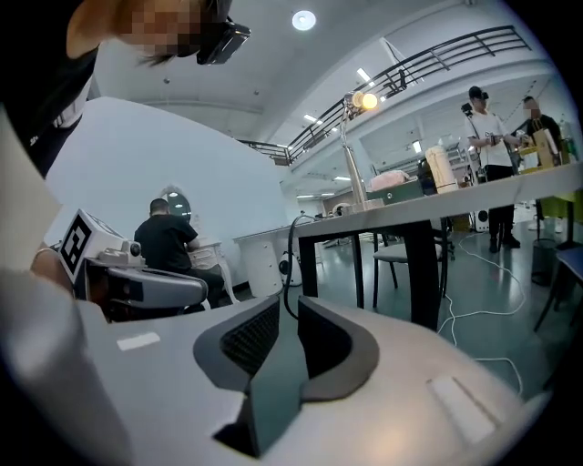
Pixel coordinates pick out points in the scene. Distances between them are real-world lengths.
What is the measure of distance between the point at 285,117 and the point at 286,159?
1643 millimetres

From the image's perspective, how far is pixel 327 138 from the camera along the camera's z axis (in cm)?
304.8

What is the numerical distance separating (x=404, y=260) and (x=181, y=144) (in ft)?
8.851

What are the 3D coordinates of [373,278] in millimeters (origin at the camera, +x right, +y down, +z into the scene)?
(905, 529, 1292)

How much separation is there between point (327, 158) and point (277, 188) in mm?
2135

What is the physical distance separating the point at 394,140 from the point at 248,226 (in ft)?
13.607

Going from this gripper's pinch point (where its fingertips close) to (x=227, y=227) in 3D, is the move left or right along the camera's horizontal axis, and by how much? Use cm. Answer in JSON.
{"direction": "left", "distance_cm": 82.5}

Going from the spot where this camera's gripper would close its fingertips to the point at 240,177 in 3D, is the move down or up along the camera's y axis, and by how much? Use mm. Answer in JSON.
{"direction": "up", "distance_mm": 846}

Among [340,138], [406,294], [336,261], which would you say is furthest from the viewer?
[340,138]

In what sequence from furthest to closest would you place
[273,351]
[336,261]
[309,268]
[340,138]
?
[340,138] > [336,261] > [273,351] > [309,268]

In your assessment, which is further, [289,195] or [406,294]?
[289,195]

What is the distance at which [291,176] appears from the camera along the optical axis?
4.488 metres

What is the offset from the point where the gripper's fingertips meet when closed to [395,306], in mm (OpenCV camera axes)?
(791, 507, 671)

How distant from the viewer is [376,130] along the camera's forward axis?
2249 mm

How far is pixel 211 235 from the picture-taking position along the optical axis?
166.1 centimetres

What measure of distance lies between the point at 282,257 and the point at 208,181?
144.6cm

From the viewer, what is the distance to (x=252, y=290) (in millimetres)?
1479

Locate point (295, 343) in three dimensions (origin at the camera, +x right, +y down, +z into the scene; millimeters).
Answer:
(48, 739, 743)

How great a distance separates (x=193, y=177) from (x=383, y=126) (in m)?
3.553

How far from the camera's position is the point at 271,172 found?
92.80 inches

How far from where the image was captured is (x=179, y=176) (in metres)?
1.462

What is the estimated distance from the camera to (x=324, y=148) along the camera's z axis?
127.95 inches

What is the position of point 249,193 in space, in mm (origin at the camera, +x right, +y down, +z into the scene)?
(-602, -559, 2051)

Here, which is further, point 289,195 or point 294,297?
point 289,195

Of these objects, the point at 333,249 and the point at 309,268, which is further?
the point at 333,249

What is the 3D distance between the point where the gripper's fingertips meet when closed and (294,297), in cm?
142.1

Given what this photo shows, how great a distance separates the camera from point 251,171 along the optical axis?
2.117m
